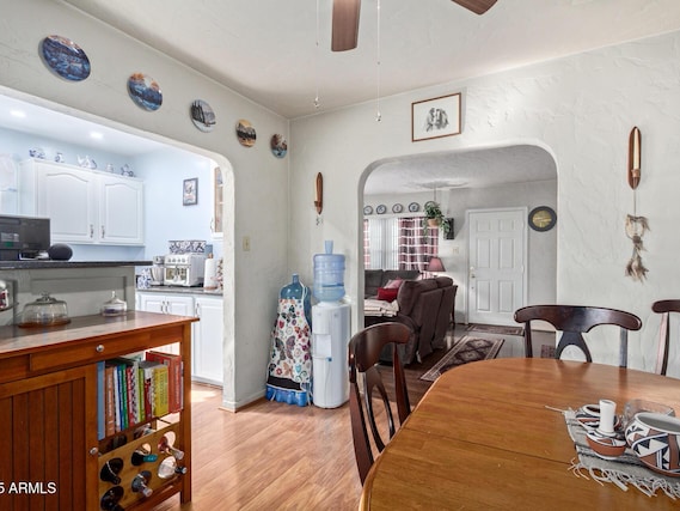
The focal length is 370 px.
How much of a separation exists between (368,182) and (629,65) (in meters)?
4.40

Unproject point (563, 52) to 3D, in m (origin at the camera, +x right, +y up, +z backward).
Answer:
(1.39, 1.26, -2.22)

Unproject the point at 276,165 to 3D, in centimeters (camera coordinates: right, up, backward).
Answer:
(-57, 81, -333)

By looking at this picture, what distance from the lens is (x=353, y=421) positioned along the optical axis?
1066 mm

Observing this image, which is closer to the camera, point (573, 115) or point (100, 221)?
point (573, 115)

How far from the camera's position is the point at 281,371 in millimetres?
3127

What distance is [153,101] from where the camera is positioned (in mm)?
2304

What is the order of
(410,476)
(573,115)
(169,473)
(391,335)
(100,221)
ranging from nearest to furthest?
(410,476), (391,335), (169,473), (573,115), (100,221)

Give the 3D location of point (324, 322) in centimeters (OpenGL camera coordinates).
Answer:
(-12, -53, -291)

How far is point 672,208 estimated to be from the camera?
6.55ft

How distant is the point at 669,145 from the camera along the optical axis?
1994mm

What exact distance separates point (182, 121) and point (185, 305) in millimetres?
1771

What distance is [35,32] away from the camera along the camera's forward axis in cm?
178

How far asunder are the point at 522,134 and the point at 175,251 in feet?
12.6

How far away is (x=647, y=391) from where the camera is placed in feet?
4.00

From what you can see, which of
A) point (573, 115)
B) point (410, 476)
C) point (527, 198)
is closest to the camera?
point (410, 476)

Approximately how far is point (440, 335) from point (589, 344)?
266 cm

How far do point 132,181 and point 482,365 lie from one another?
462 cm

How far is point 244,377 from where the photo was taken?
3019 millimetres

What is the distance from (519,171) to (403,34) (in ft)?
13.4

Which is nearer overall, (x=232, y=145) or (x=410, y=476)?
(x=410, y=476)

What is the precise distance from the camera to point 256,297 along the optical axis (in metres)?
3.12
